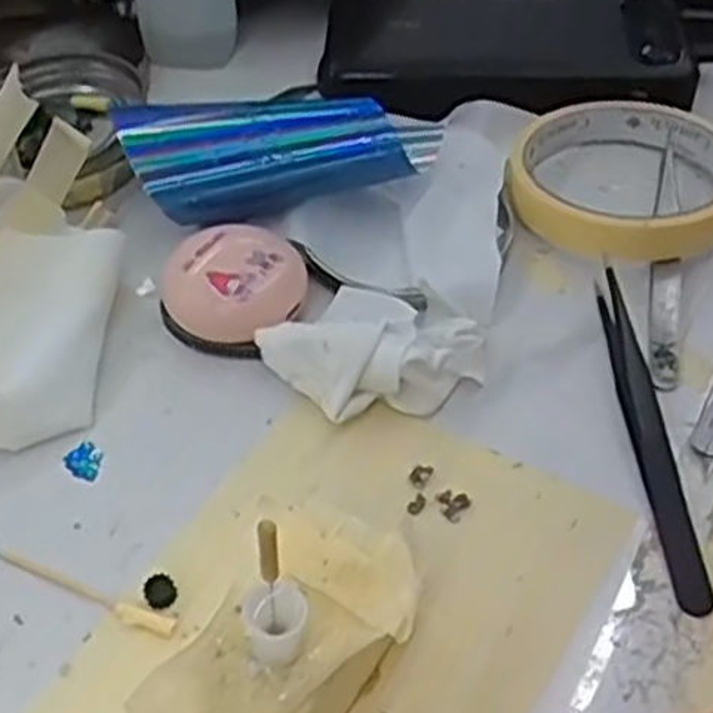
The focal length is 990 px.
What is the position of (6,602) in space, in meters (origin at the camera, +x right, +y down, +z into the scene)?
(-0.098, 0.069, 0.274)

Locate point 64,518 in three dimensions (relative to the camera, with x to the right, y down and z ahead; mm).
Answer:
(-87, 48, 293)

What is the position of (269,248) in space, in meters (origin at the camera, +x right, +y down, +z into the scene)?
(-0.030, -0.037, 0.339)

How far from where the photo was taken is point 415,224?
0.37 meters

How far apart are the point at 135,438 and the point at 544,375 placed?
0.450 ft

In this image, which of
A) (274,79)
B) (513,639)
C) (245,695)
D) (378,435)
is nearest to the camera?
(245,695)

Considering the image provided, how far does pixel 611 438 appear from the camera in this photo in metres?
0.31

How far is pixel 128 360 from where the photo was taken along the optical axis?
336 millimetres

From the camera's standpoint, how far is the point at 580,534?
290 millimetres

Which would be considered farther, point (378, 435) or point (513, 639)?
point (378, 435)

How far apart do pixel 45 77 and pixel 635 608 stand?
321mm

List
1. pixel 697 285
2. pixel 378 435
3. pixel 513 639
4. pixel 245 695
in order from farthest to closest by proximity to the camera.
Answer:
1. pixel 697 285
2. pixel 378 435
3. pixel 513 639
4. pixel 245 695

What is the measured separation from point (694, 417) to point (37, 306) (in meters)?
0.22

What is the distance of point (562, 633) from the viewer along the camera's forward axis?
268 mm

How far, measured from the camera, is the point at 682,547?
0.927ft

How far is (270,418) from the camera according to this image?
316 mm

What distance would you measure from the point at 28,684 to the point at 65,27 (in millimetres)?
329

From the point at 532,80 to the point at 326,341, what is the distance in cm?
17.5

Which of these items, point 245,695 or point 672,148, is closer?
point 245,695

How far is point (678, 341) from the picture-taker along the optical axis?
13.30 inches

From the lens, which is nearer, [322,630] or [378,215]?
[322,630]

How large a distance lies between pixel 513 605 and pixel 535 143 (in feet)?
0.66

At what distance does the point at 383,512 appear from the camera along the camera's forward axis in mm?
294
